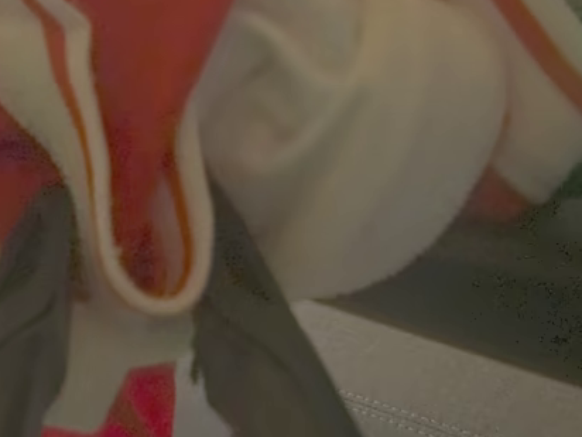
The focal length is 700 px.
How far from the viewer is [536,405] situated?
1.523 feet

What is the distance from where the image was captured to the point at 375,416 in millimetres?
502

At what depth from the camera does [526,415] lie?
463 mm

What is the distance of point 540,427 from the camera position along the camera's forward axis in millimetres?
455

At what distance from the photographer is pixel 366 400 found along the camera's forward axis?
50.5cm
